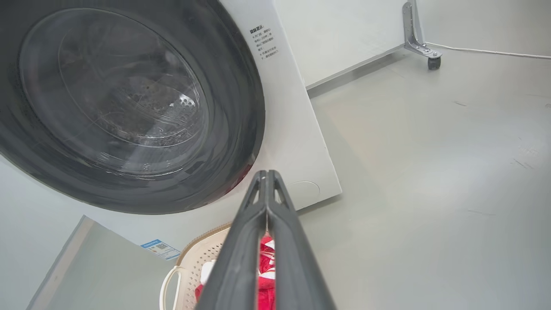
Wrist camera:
- By what amount is the spot at pixel (166,235) deeper than the spot at pixel (363,270)? (in millimetres) Use a full sentence.
- The depth of the spot at pixel (166,235) exceeds that of the spot at pixel (363,270) by 119 millimetres.
- What's the distance from my viewpoint to the spot at pixel (374,70)? (in millimetres) Use a full sentence.
- The camera is separated from the spot at pixel (374,70) by 1094 millimetres.
- How far does the camera sit from the spot at pixel (246,115)? (in millimetres) Use a full sentence.
- The spot at pixel (246,115) has a depth from the camera of 392 millimetres.
- Quick check: how far is the spot at pixel (166,235) from the spot at pixel (246,115)? (in millimetres) Use a full sentence.
- The distance of the spot at pixel (166,235) from the spot at pixel (246,115) is about 436 millimetres.
- Estimate the camera's range to the spot at pixel (217,209). (in millimetres) Use a full sentence.
- The spot at pixel (217,209) is at a depth of 561 millimetres.
